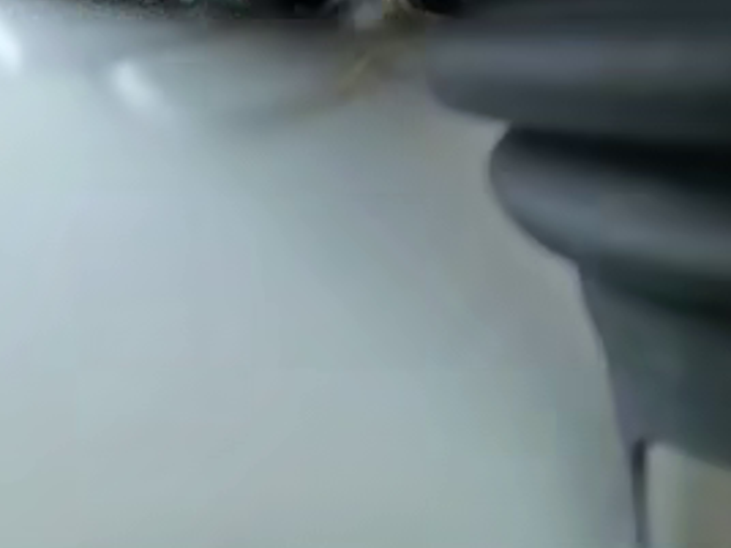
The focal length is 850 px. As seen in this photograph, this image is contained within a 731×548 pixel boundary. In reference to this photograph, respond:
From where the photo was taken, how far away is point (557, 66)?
2.23 inches

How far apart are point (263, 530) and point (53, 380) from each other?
0.88 inches

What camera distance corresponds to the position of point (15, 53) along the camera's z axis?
74 millimetres

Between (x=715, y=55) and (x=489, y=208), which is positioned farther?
(x=489, y=208)

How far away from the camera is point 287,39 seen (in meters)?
0.081

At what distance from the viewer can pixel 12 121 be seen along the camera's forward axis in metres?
0.071

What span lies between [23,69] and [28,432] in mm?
31

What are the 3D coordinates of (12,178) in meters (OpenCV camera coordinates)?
(-0.029, -0.008, 0.069)

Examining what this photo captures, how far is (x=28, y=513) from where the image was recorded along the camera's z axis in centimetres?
6.6

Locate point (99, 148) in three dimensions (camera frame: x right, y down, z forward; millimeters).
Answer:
(-22, -11, 71)

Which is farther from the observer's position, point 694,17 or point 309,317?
point 309,317

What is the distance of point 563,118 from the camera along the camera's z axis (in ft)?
0.191

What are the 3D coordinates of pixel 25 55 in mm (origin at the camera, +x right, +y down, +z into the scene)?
(-30, -19, 74)

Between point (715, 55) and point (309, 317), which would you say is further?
point (309, 317)

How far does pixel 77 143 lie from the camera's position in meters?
0.071

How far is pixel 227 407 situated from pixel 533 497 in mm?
30

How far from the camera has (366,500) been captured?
0.243 ft

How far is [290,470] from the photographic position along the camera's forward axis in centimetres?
7.2

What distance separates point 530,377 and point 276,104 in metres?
0.033

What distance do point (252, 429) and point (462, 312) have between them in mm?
21

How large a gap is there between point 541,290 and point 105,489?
0.141 ft
